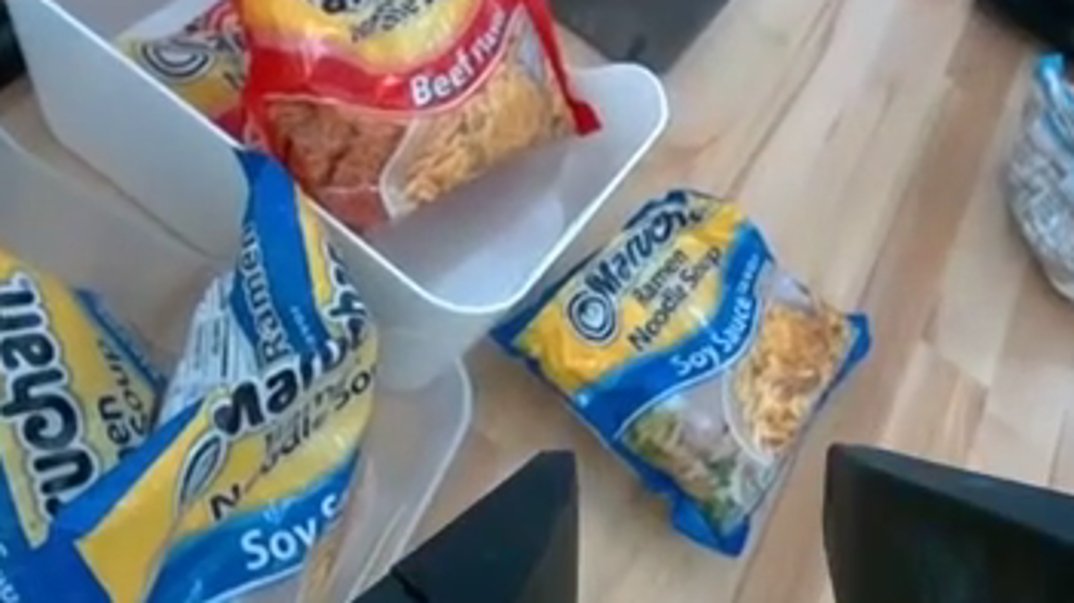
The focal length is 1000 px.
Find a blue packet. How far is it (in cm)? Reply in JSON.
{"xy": [693, 350], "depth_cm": 38.1}
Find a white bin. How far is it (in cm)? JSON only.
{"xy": [448, 267], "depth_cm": 38.8}
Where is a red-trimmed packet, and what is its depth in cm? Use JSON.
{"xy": [405, 68], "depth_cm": 31.9}
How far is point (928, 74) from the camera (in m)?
0.60
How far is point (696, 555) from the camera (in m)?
0.38
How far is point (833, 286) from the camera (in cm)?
47.9
